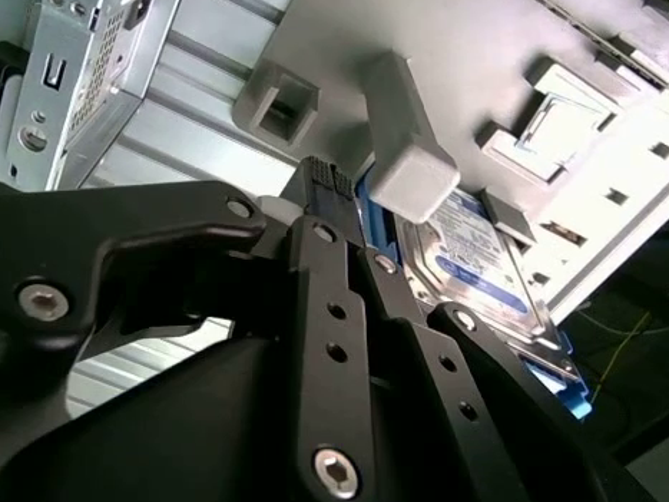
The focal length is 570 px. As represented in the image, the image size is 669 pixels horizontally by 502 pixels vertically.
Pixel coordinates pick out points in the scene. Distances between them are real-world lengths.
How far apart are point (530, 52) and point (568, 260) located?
0.167 metres

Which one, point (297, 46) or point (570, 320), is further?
point (570, 320)

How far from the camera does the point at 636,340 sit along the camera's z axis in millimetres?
1568

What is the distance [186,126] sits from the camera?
1.197 ft

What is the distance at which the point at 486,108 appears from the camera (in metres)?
0.356

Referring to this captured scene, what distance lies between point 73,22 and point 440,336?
141mm

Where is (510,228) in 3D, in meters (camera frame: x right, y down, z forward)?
(0.109, -0.014, 0.364)

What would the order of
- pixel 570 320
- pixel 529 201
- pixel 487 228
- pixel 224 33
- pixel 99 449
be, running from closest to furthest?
pixel 99 449, pixel 224 33, pixel 487 228, pixel 529 201, pixel 570 320

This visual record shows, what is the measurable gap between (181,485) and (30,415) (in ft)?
0.070

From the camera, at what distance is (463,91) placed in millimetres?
350

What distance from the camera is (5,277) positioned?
0.224 feet

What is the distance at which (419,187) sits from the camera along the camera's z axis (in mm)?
229

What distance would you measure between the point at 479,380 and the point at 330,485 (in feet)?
0.191

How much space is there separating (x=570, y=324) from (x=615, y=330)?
0.117m

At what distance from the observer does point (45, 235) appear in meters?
0.078

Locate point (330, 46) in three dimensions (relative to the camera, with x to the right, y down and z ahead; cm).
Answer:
(-0.3, -12.1, 33.3)

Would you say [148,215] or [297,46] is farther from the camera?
[297,46]

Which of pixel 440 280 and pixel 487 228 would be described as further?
pixel 487 228

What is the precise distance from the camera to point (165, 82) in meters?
0.347

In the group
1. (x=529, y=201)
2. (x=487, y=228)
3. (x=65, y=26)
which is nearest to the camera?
(x=65, y=26)

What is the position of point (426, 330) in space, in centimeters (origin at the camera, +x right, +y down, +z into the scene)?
(1.6, 1.4, 10.5)

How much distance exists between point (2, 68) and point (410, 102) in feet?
0.566

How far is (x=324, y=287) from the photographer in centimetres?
10.1
